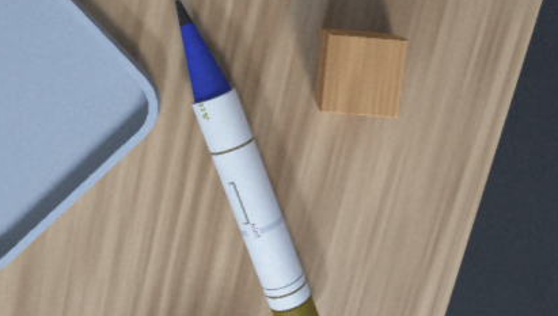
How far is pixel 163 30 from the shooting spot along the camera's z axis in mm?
268

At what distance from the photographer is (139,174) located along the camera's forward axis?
282 mm

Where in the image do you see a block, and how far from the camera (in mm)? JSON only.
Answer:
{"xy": [360, 72], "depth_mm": 246}

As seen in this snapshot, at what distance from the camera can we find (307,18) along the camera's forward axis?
26.8 centimetres

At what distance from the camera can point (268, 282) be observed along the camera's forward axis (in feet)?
0.911

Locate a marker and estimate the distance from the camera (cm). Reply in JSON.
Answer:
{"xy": [247, 187], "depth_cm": 26.6}
